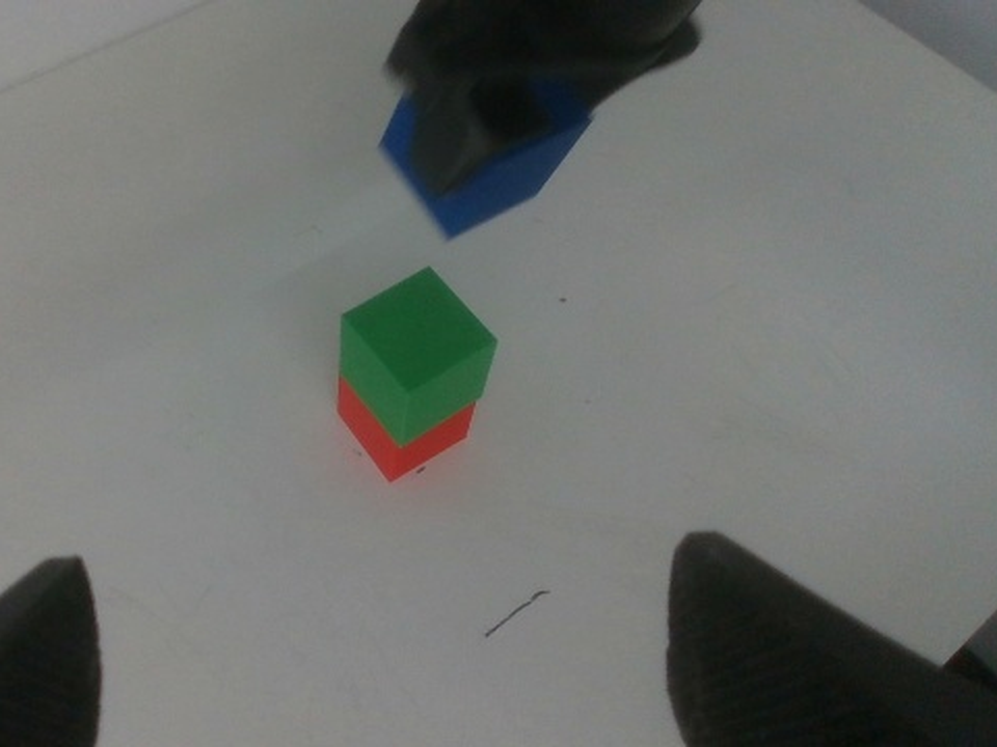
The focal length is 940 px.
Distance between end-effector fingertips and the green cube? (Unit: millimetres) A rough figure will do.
289 mm
